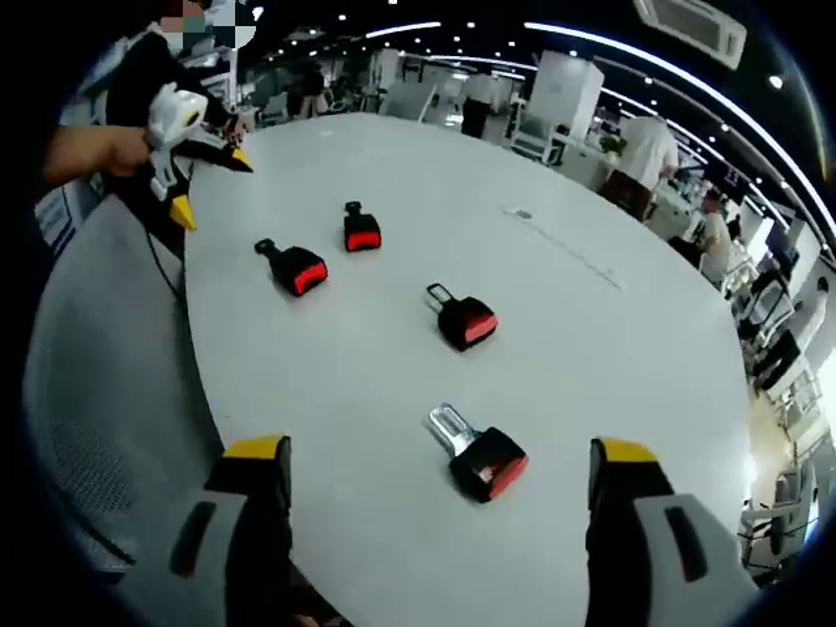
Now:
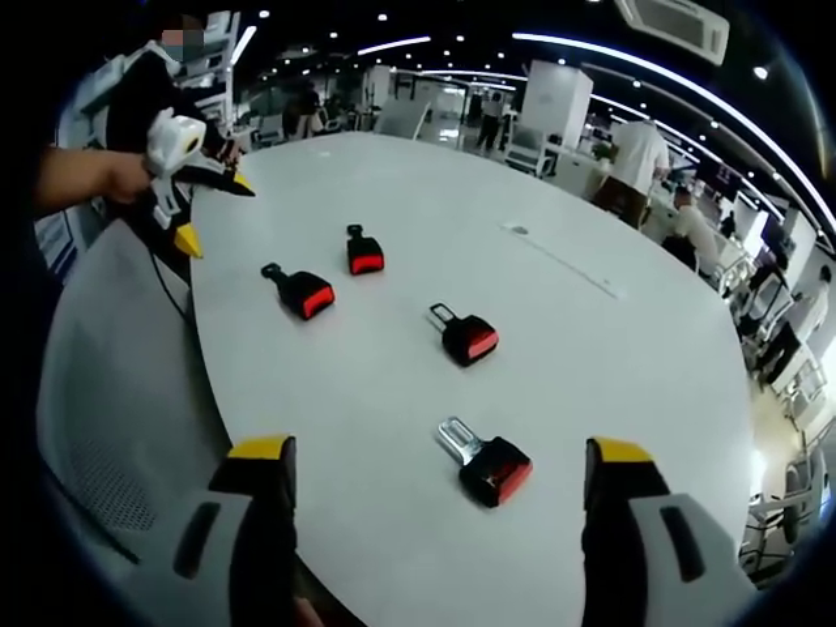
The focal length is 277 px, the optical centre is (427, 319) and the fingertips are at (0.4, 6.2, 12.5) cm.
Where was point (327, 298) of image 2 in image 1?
[319, 274]
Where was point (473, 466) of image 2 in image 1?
[465, 457]
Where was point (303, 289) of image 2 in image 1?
[295, 264]
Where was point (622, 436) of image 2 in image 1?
[625, 436]
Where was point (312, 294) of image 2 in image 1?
[304, 270]
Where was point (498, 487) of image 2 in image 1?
[490, 482]
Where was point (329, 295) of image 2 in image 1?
[322, 271]
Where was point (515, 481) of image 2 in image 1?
[509, 475]
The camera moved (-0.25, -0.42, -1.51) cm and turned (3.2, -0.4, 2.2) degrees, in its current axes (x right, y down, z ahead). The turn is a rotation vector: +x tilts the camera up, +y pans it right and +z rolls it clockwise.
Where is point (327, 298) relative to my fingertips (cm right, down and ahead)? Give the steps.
Match in image 1: (319, 274)
Lens distortion: small
Without the rotation = (319, 274) rotated by (-3.2, 0.4, -2.2) degrees = (321, 294)
Disparity in x = 321 − 327 = -6 px, too small to triangulate
Depth ≈ 31.9 cm
Right of the camera ≈ -12.2 cm
Down from the camera ≈ -2.5 cm
From the fingertips = (right, down, depth) − fingertips = (-12.2, -2.5, 31.9) − (0.4, 6.2, 12.5) = (-12.6, -8.7, 19.4) cm
Between the fingers? no
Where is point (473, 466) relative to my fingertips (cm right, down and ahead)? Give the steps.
Match in image 1: (465, 457)
Lens distortion: too large to triangulate
Depth ≈ 19.5 cm
Right of the camera ≈ 3.6 cm
Down from the camera ≈ 11.7 cm
From the fingertips = (right, down, depth) − fingertips = (3.6, 11.7, 19.5) − (0.4, 6.2, 12.5) = (3.2, 5.5, 7.0) cm
Between the fingers? no
